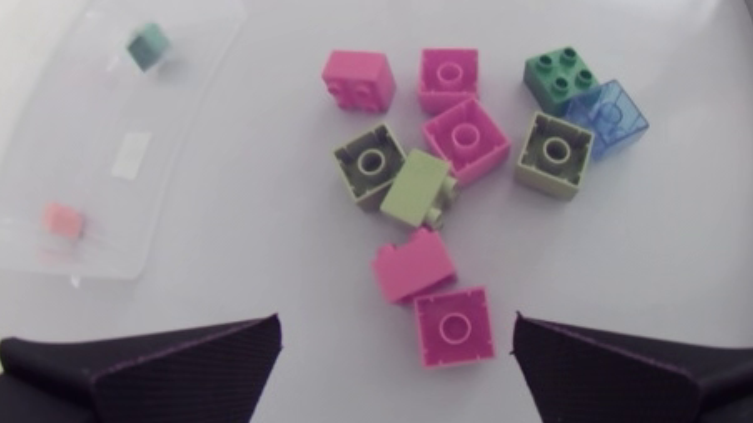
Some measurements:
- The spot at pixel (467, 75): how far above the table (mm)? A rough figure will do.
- 17 millimeters
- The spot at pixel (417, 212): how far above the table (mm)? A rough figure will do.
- 30 millimeters
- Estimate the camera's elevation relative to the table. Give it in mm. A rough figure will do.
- 181 millimeters
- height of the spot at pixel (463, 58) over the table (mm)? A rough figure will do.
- 20 millimeters
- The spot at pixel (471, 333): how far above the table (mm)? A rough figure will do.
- 15 millimeters
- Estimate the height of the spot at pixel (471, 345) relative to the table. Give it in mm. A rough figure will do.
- 16 millimeters
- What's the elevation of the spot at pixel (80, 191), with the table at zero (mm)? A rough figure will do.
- 0 millimeters
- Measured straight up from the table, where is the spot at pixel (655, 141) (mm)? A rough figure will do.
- 0 millimeters
